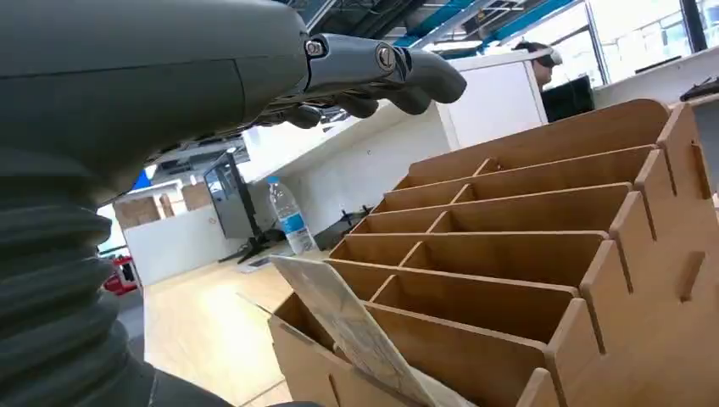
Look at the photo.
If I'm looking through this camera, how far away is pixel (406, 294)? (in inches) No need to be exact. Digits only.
8

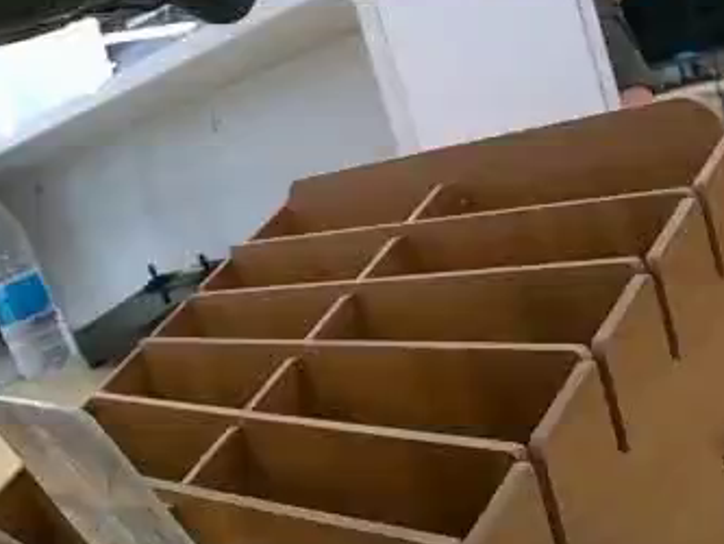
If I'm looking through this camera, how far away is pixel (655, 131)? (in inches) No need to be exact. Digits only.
10

